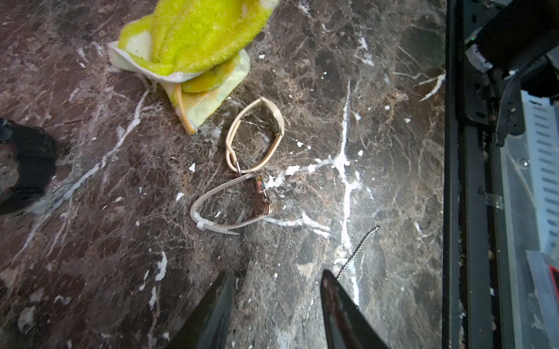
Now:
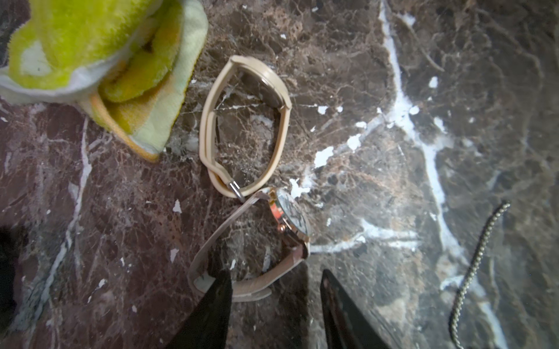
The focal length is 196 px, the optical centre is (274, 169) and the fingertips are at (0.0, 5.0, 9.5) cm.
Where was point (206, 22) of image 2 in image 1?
[249, 69]
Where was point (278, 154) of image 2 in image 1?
[267, 158]
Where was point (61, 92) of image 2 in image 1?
[163, 79]
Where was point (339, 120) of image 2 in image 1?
[307, 153]
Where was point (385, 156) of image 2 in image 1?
[325, 181]
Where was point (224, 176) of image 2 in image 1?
[235, 157]
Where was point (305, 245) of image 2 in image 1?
[266, 216]
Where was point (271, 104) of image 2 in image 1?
[272, 129]
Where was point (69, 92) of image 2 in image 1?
[168, 80]
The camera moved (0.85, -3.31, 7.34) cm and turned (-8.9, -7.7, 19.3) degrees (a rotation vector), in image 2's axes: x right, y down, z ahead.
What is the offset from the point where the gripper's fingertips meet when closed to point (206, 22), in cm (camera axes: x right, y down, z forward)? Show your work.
In image 1: (249, 69)
Lens distortion: small, but non-square pixels can throw off triangulation
Depth by eye ≈ 14.1 cm
Right of the camera ≈ -4.9 cm
Down from the camera ≈ -9.9 cm
From the fingertips = (right, down, depth) − fingertips = (-4.9, -9.9, 14.1) − (0.0, 5.0, 9.5) = (-4.9, -14.9, 4.6) cm
Between the fingers? no
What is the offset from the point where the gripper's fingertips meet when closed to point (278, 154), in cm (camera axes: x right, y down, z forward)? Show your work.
In image 1: (267, 158)
Lens distortion: small
Corrected for the turn = (267, 158) rotated by (8.9, 7.7, -19.3) degrees = (285, 126)
Disparity in y = 126 − 154 = -28 px
Pixels from centre = 126 − 169 = -43 px
Depth = (focal length × move down − pixels from centre × move ahead) / disparity = (196 × (-3.31) − (-43) × 7.34) / (-28) = (-648.76 − (-315.62)) / (-28) = -333.14 / (-28) = 11.9 cm
Right of the camera = (x − centre x) × depth / focal length = (278 − 274) × 11.9 / 196 = 0.2 cm
Down from the camera = (y − centre y) × depth / focal length = (154 − 169) × 11.9 / 196 = -0.9 cm
From the fingertips = (right, down, depth) − fingertips = (0.2, -0.9, 11.9) − (0.0, 5.0, 9.5) = (0.2, -5.9, 2.4) cm
Between the fingers? no
